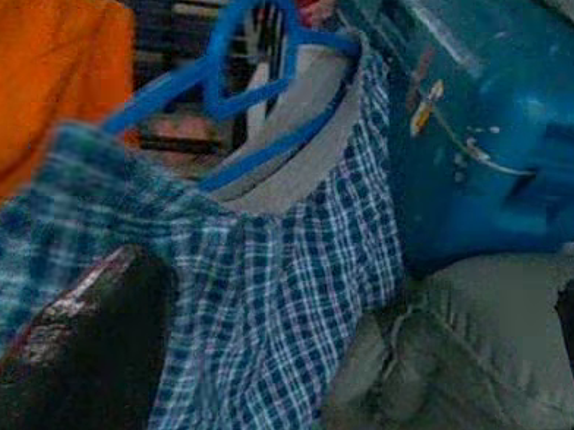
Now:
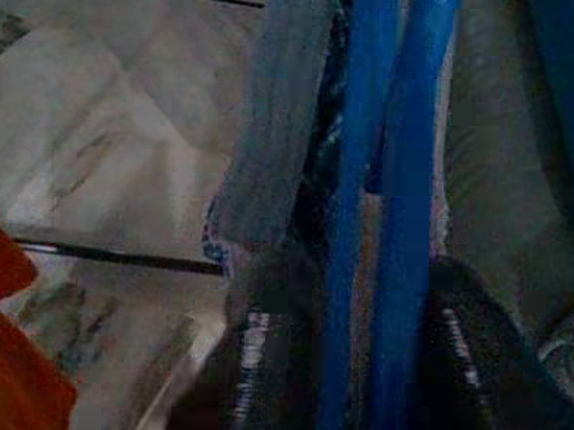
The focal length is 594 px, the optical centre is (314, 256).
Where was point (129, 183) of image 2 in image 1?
hidden
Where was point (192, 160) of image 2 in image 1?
hidden
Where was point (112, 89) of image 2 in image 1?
hidden
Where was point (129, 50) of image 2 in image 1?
hidden
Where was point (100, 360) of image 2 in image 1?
out of view
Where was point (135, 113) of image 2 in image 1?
hidden
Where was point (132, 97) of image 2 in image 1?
hidden
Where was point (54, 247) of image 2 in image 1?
out of view
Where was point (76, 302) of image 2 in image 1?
hidden
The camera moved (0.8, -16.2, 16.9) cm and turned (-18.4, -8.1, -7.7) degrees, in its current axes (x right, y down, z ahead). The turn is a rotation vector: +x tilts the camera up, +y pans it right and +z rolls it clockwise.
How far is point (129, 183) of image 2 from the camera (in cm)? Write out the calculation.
Same point in image 1: hidden, so can't triangulate
Depth ≈ 94.5 cm
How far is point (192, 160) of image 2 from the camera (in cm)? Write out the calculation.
Same point in image 1: hidden, so can't triangulate
Depth ≈ 98.2 cm
